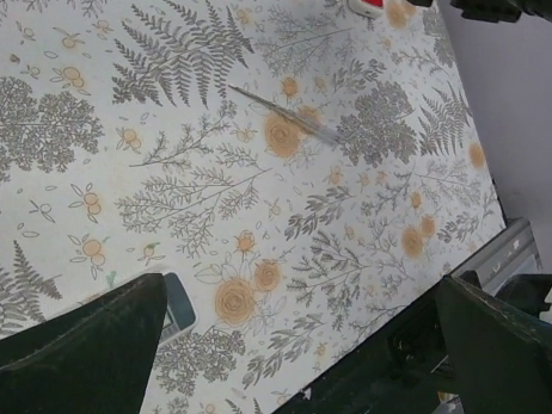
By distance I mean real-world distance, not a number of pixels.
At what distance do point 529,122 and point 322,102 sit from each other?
1.249 feet

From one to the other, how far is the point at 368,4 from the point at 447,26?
0.237 metres

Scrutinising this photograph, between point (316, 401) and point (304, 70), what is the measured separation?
0.341 m

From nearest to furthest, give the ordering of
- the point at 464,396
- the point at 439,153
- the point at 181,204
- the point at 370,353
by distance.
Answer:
the point at 464,396, the point at 181,204, the point at 370,353, the point at 439,153

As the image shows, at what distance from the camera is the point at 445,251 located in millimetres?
607

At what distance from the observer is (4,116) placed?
1.096 ft

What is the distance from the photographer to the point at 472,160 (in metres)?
0.680

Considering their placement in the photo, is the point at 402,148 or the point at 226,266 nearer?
the point at 226,266

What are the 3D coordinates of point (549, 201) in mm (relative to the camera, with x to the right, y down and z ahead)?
(432, -10, 712)

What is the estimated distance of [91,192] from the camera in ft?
1.175

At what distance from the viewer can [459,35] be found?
0.729 metres

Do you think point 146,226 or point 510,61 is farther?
point 510,61

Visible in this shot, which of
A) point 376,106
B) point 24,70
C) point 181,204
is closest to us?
point 24,70

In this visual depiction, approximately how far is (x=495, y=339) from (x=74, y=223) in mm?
315

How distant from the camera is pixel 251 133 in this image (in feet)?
1.488

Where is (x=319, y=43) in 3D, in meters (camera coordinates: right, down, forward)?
(0.049, -0.182, 0.528)

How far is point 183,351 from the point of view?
0.379m

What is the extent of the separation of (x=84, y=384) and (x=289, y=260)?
0.363 m

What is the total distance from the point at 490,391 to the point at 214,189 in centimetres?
33.8

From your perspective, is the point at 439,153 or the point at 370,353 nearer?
the point at 370,353

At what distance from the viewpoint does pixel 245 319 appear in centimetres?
41.6

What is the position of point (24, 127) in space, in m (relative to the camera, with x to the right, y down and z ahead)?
(-0.175, -0.056, 0.340)

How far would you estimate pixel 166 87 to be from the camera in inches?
16.12
